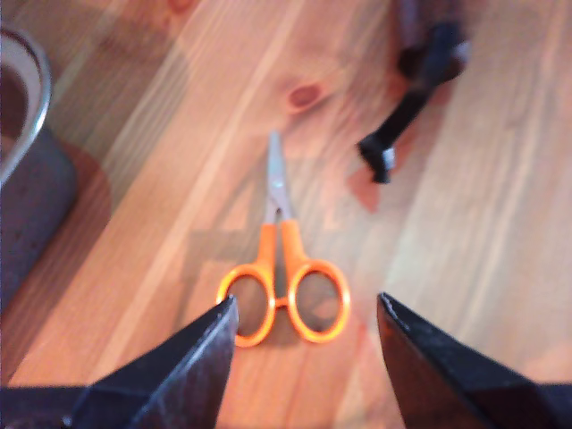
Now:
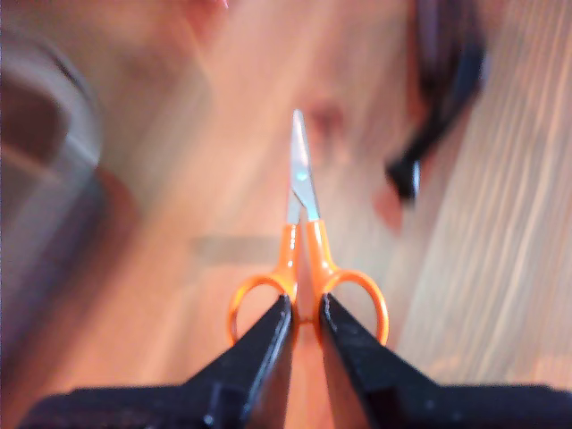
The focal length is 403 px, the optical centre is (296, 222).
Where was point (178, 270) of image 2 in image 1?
[150, 250]
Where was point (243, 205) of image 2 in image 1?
[218, 185]
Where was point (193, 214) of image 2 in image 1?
[167, 195]
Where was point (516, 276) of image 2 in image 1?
[494, 256]
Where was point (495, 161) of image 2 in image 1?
[476, 139]
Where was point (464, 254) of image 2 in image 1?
[441, 233]
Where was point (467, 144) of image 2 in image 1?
[448, 122]
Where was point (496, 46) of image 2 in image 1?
[481, 23]
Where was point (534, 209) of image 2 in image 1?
[515, 188]
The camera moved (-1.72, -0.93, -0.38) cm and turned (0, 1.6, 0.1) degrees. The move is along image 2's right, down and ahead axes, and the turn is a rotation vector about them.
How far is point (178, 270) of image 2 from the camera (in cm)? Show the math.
Match in image 1: (150, 250)
Lens distortion: small
Without the rotation = (150, 250) rotated by (0, -1.6, -0.1) degrees = (137, 251)
Disparity in x = 137 - 178 = -41 px
Pixels from centre = 137 - 296 = -159 px
Depth = (focal length · move right - pixels from centre · move ahead) / disparity = (403 · (-1.72) - (-159) · (-0.38)) / (-41) = (-693.16 - 60.42) / (-41) = -753.58 / (-41) = 18.4 cm
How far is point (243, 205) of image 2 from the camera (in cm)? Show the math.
Match in image 1: (218, 185)
Lens distortion: small
Without the rotation = (218, 185) rotated by (0, -1.6, -0.1) degrees = (206, 185)
Disparity in x = 206 - 243 = -37 px
Pixels from centre = 206 - 296 = -90 px
Depth = (focal length · move right - pixels from centre · move ahead) / disparity = (403 · (-1.72) - (-90) · (-0.38)) / (-37) = (-693.16 - 34.2) / (-37) = -727.36 / (-37) = 19.7 cm
